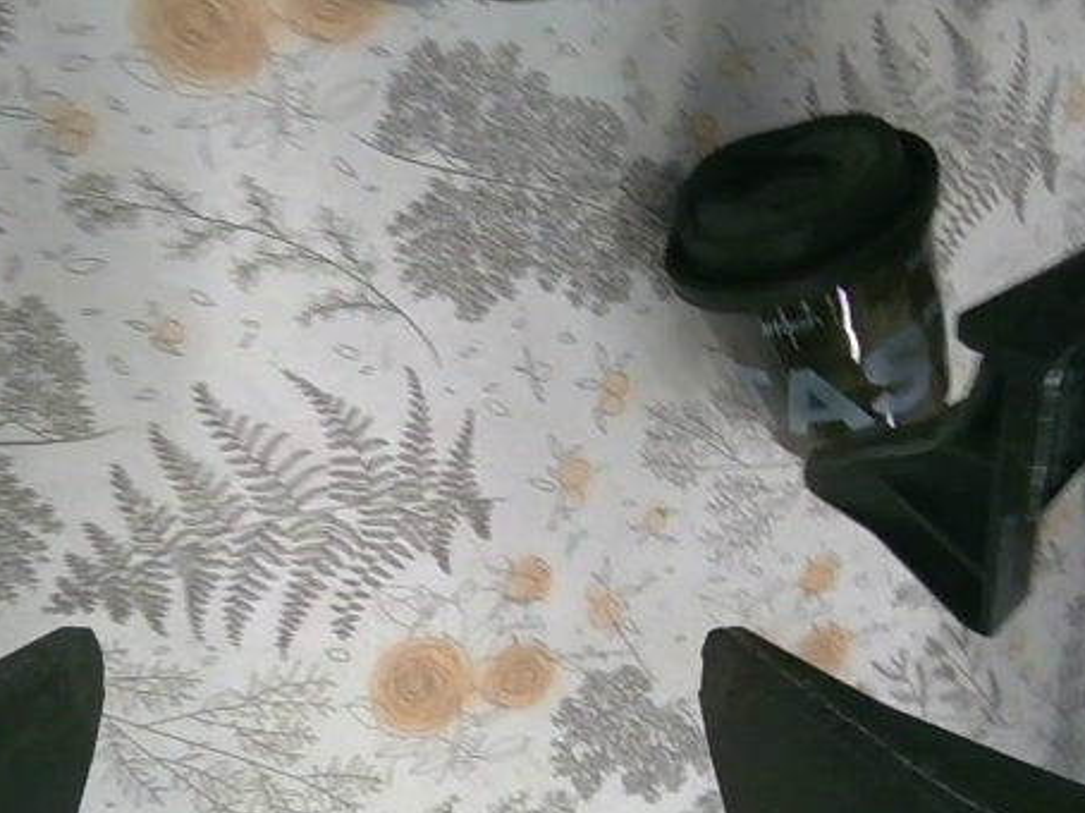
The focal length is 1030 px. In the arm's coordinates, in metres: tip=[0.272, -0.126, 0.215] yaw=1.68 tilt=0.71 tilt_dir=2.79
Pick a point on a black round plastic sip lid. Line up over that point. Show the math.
Black round plastic sip lid: at (806, 206)
Spot straight below the gripper: (191, 415)
Offset right in the picture ≈ 0.182 m
Offset up in the picture ≈ 0.066 m
Picture right, in the arm's axes = (cos(yaw), sin(yaw)) = (cos(1.68), sin(1.68)) = (-0.109, 0.994)
Picture up, in the arm's axes = (-sin(yaw), cos(yaw)) = (-0.994, -0.109)
Move = offset right × picture right + offset up × picture up = 0.182 × (-0.109, 0.994) + 0.066 × (-0.994, -0.109) = (-0.085, 0.174) m
Target = tip + move = (0.272, -0.126) + (-0.085, 0.174) = (0.187, 0.048) m
Length of the move = √((-0.085)² + 0.174²) = 0.194 m
Lined up before the move (within 0.02 m)? 0.194 ≥ 0.02, so no
